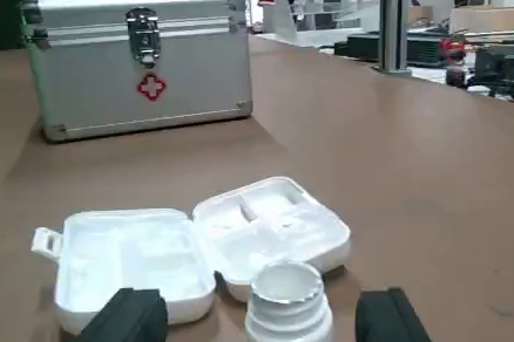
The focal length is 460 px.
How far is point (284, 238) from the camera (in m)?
0.262
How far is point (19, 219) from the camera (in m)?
0.345
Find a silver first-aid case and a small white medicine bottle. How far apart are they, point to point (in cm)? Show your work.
Silver first-aid case: pixel (135, 59), depth: about 51.9 cm
Small white medicine bottle: pixel (289, 341), depth: about 15.7 cm
Gap in the image plane: about 25.1 cm
Depth gap = 51.9 - 15.7 = 36.2 cm
Distance = sqrt(gap in the image plane^2 + depth gap^2) = sqrt(25.1^2 + 36.2^2) = 44.1 cm
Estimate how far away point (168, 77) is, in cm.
54.0
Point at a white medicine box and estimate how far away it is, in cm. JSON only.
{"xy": [193, 247], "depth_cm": 27.0}
